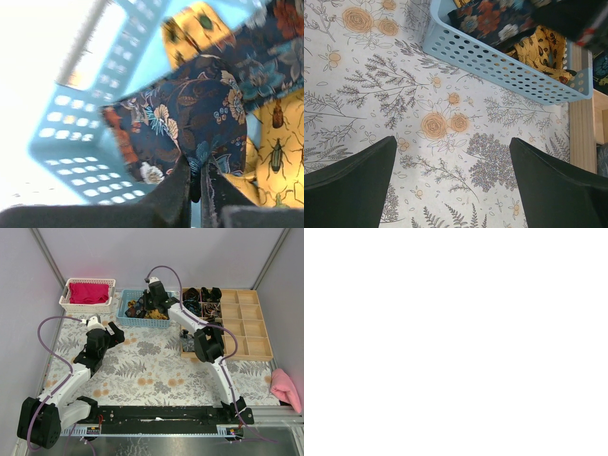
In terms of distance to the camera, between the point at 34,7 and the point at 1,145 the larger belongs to the point at 1,145.
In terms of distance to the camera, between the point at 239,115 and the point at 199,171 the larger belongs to the point at 239,115.
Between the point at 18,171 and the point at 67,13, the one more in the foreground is the point at 67,13.
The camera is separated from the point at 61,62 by 228 millimeters.
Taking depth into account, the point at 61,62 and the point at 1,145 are 191 millimeters apart.
